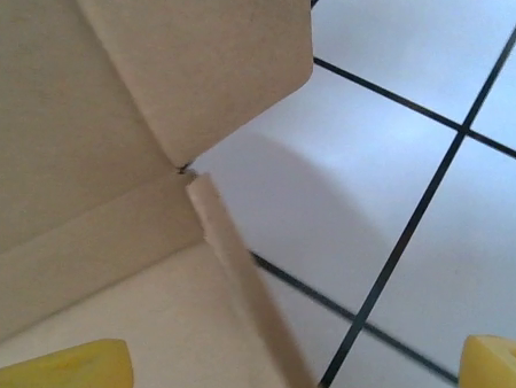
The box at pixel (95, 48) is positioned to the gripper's left.
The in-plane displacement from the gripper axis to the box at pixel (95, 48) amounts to 4 cm left and 6 cm up.
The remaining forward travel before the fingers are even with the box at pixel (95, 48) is 3 cm.
